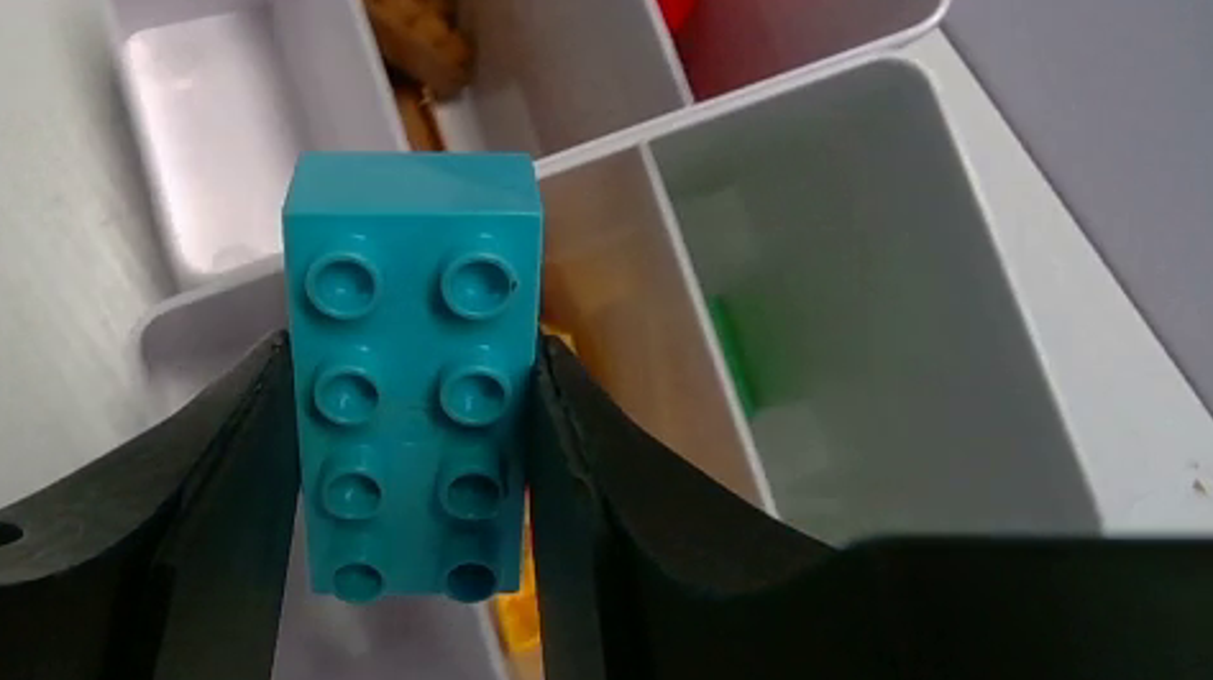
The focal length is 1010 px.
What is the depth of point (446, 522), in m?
0.14
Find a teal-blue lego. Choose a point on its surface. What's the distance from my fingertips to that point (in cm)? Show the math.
Where the fingertips would meet: at (416, 359), depth: about 14.9 cm
Teal-blue lego: at (415, 246), depth: about 12.6 cm
Forward = object depth - fingertip depth = 12.6 - 14.9 = -2.3 cm
Right of the fingertips: about 0.1 cm
Down from the fingertips: about -1.7 cm
Total distance = sqrt(forward^2 + right^2 + down^2) = sqrt((-2.3)^2 + 0.1^2 + (-1.7)^2) = 2.9 cm
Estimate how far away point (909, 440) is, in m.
0.20
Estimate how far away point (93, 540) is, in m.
0.07
